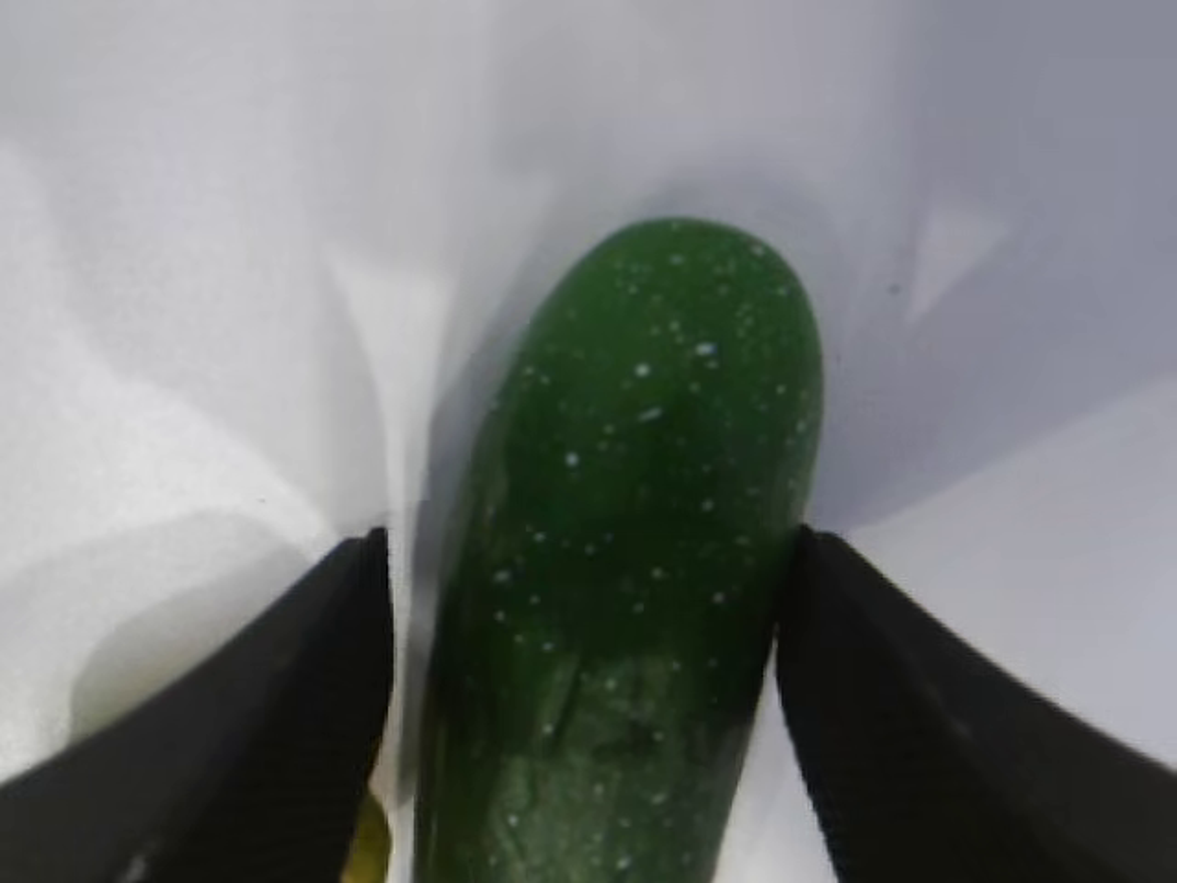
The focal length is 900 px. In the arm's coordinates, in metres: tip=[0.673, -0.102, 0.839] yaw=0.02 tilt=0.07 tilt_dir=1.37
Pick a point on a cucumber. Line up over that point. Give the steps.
Cucumber: at (626, 573)
Spot straight below the gripper: (583, 597)
Error right in the picture: about 0.003 m
Error up in the picture: about 0.016 m
Picture right, in the arm's axes = (cos(yaw), sin(yaw)) = (cos(0.02), sin(0.02)) = (1.000, 0.020)
Picture up, in the arm's axes = (-sin(yaw), cos(yaw)) = (-0.020, 1.000)
Move = error right * picture right + error up * picture up = 0.003 * (1.000, 0.020) + 0.016 * (-0.020, 1.000) = (0.003, 0.016) m
Target = tip + move = (0.673, -0.102) + (0.003, 0.016) = (0.676, -0.086) m
Length of the move = sqrt(0.003^2 + 0.016^2) = 0.016 m
Lined up before moving (within 0.02 m)? 0.016 < 0.02, so yes
